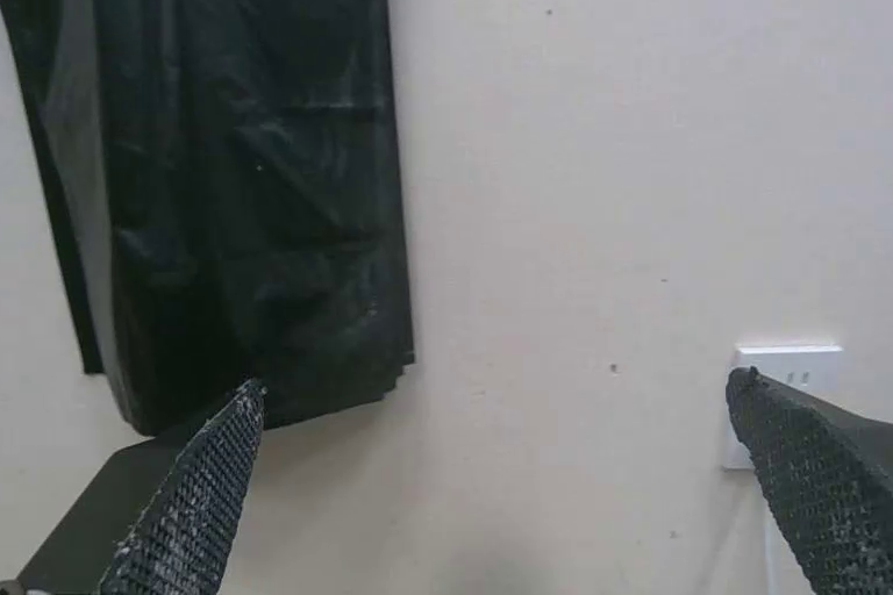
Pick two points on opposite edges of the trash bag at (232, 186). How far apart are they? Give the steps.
Physical size ≈ 29.0 cm
Edge pixels: (46, 201), (399, 174)
Apparent size = sqrt((399 - 46)^2 + (201 - 174)^2) = 354 px
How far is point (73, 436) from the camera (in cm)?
52.6
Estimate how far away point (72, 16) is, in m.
0.342
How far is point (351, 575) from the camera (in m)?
0.574
